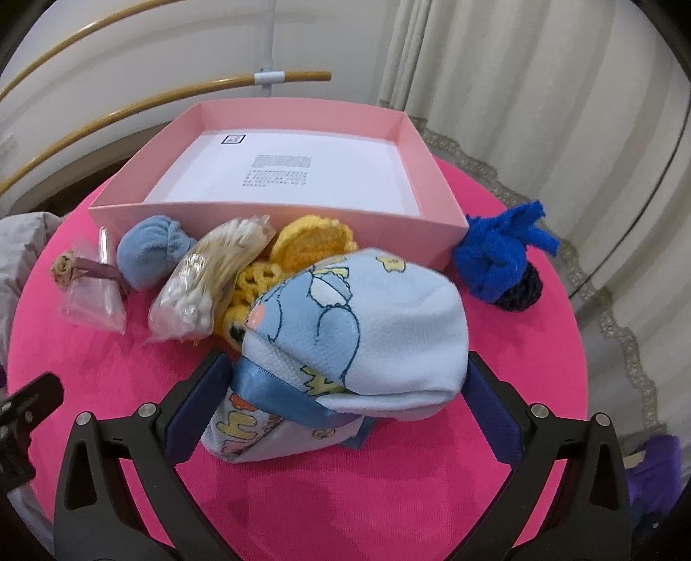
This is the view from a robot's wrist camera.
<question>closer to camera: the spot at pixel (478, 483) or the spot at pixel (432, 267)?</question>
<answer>the spot at pixel (478, 483)</answer>
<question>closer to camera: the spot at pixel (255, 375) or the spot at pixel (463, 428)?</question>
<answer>the spot at pixel (255, 375)</answer>
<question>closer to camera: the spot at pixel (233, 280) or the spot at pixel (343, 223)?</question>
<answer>the spot at pixel (233, 280)</answer>
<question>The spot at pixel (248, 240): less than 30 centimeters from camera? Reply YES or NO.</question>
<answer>YES</answer>
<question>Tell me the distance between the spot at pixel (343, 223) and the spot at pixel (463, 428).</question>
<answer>13.7 centimeters</answer>
